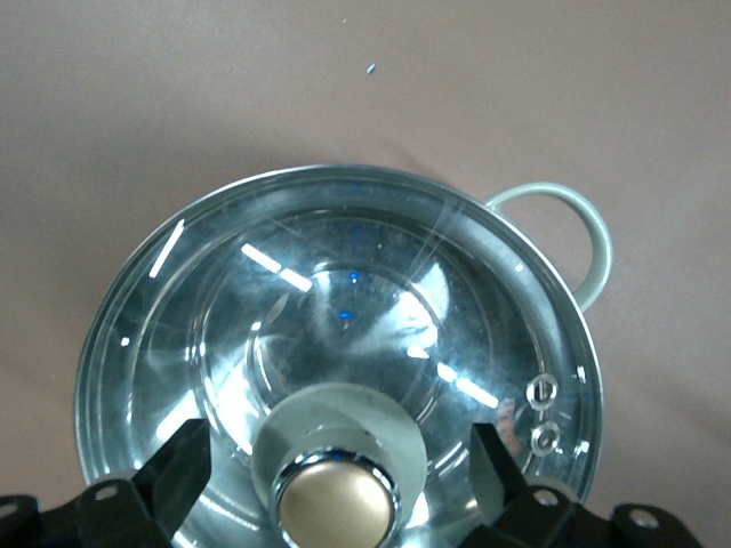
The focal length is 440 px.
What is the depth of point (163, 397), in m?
0.225
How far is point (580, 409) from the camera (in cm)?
18.6
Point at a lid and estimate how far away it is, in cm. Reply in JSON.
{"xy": [374, 279], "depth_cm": 28.6}
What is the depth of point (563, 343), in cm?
18.7
